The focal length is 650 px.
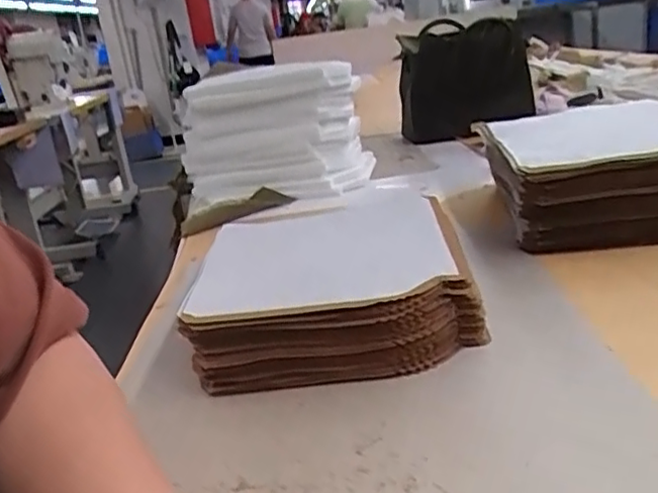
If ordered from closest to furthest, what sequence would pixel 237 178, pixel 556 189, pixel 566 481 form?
pixel 566 481 → pixel 556 189 → pixel 237 178

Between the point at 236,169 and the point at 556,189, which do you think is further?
the point at 236,169

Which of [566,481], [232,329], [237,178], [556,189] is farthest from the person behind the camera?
[237,178]

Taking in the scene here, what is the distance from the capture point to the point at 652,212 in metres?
0.636

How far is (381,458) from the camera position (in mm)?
384

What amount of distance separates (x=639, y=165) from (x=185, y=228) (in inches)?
21.22

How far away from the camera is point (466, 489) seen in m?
0.352

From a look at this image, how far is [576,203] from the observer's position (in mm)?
613

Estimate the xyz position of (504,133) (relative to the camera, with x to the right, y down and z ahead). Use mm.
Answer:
(255, -163, 938)

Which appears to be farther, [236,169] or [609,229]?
[236,169]

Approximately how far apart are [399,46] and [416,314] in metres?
0.824

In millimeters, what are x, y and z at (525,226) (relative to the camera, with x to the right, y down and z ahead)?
(197, -20, 650)

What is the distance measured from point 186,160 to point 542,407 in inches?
25.28

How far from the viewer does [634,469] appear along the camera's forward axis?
0.344m

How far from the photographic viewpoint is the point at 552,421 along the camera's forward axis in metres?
0.394

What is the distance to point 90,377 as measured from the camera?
0.340 m

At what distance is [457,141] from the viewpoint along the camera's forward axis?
1.169 m

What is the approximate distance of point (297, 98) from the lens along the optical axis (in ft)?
2.870

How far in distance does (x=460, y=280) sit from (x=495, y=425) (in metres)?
0.120

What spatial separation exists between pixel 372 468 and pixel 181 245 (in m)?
0.529

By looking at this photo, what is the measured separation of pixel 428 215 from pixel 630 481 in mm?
327

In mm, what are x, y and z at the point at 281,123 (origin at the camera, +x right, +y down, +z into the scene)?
(-65, -167, 878)

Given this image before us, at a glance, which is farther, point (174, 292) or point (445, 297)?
point (174, 292)
